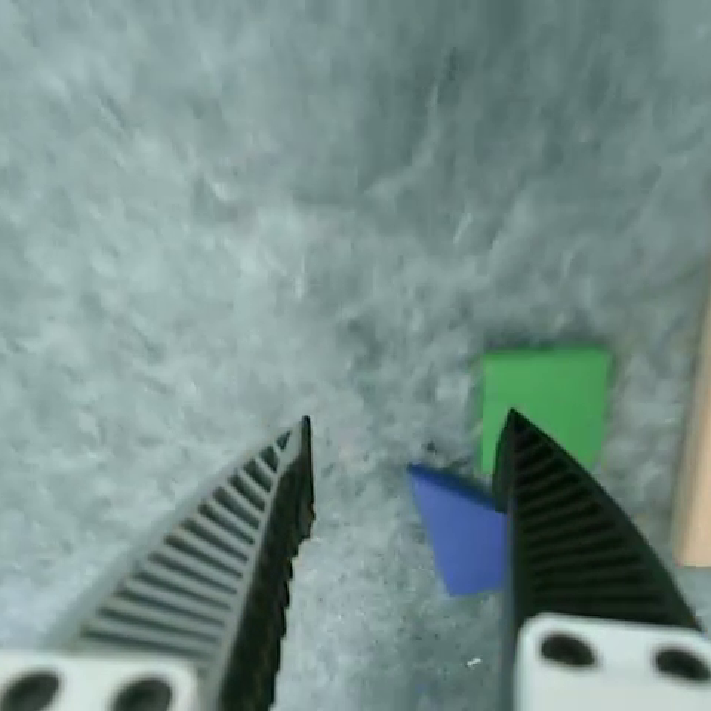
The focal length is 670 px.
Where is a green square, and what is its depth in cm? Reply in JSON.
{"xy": [544, 402], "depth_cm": 18.6}
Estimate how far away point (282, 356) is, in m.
0.190
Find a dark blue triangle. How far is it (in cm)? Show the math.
Pixel: (461, 525)
Edge pixels: (447, 471), (487, 590)
Apparent size = sqrt((487 - 447)^2 + (590 - 471)^2) = 126 px
Actual size: about 4.0 cm
Depth = focal length * actual size / apparent size = 670 * 4.0 / 126 = 21.3 cm
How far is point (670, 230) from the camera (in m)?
0.182
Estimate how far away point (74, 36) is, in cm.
16.3
